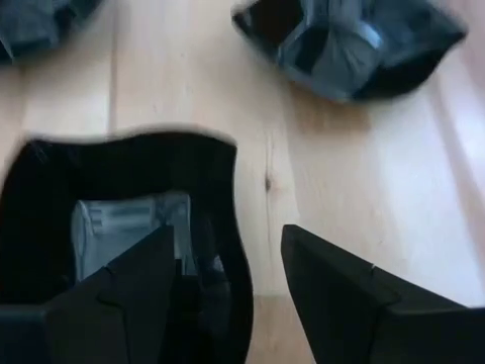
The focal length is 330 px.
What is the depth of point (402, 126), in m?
0.167
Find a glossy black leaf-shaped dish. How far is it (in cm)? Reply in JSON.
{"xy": [361, 50], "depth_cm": 15.4}
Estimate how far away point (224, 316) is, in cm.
13.4
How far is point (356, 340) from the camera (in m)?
0.066
